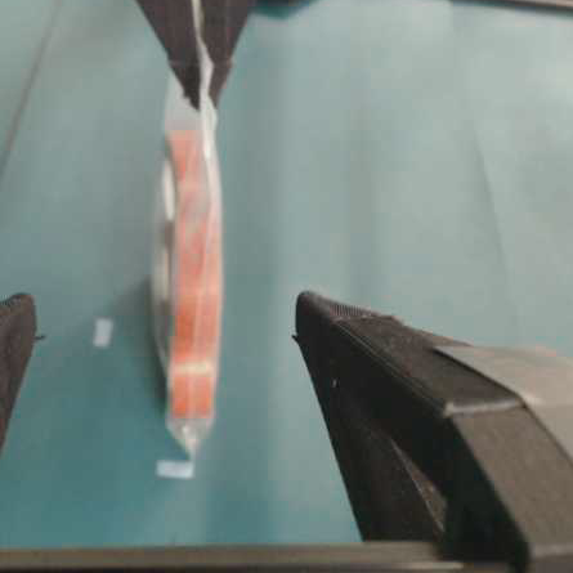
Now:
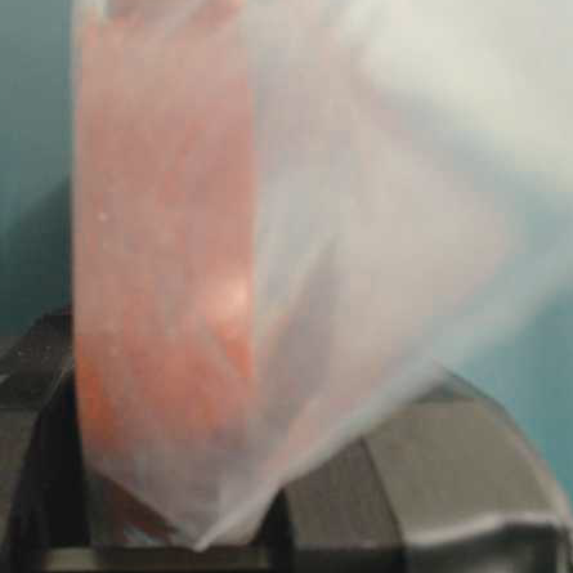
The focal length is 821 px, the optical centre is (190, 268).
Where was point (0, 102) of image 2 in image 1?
[115, 249]
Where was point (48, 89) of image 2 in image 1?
[136, 244]
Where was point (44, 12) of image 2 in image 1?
[134, 210]
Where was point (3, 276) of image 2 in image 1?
[119, 319]
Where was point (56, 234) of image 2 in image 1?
[141, 304]
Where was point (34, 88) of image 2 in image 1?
[130, 243]
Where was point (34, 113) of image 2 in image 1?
[130, 254]
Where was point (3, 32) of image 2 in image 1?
[115, 219]
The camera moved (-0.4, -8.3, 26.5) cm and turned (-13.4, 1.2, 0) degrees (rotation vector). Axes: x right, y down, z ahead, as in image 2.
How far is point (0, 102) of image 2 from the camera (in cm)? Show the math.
In image 1: (115, 249)
Lens distortion: small
Corrected for the turn = (115, 249) rotated by (13.4, -1.2, 0) degrees = (95, 52)
Parallax in x = 95 − 0 = 95 px
Pixels from centre = 95 − 190 = -95 px
Depth = (focal length × move right − pixels from centre × move ahead) / parallax = (821 × (-0.4) − (-95) × 26.5) / 95 = (-328.4 − (-2517.5)) / 95 = 2189.1 / 95 = 23.0 cm
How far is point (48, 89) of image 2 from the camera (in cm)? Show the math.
In image 1: (136, 244)
Lens distortion: small
Corrected for the turn = (136, 244) rotated by (13.4, -1.2, 0) degrees = (116, 47)
Parallax in x = 116 − 48 = 68 px
Pixels from centre = 116 − 190 = -74 px
Depth = (focal length × move right − pixels from centre × move ahead) / parallax = (821 × (-0.4) − (-74) × 26.5) / 68 = (-328.4 − (-1961)) / 68 = 1632.6 / 68 = 24.0 cm
